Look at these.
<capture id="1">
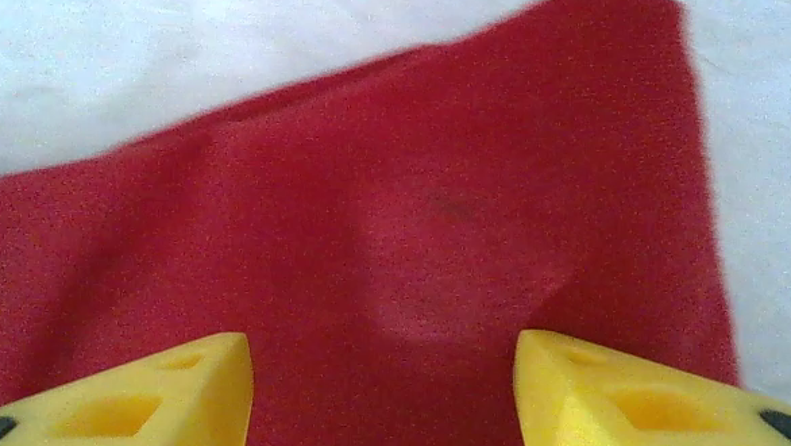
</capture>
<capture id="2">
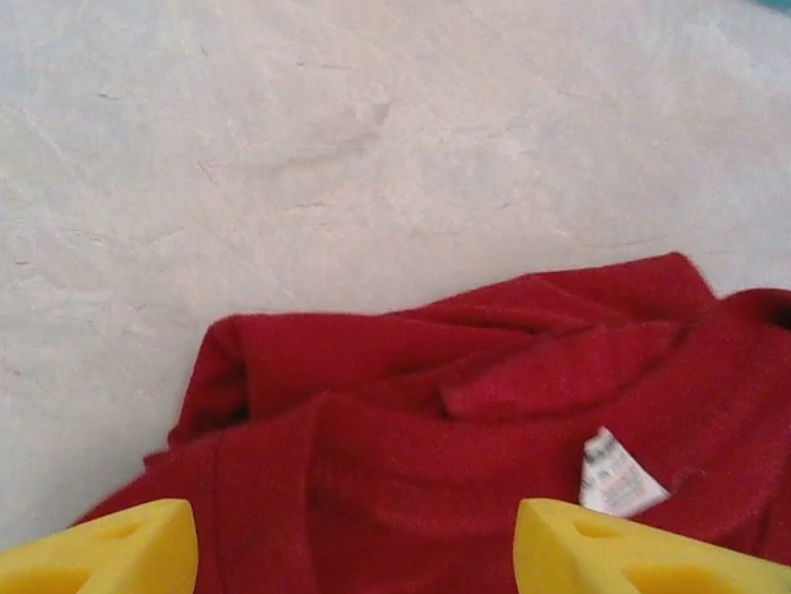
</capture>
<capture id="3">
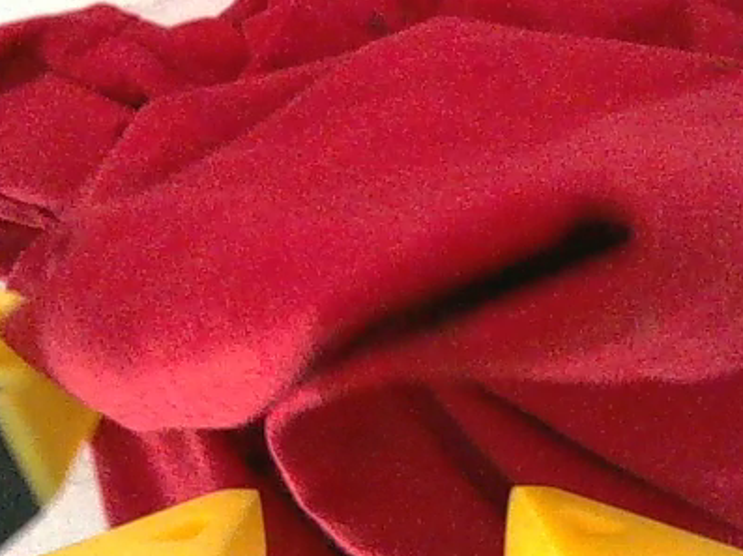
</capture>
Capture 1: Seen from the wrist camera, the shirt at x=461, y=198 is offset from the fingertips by 1.8 centimeters right.
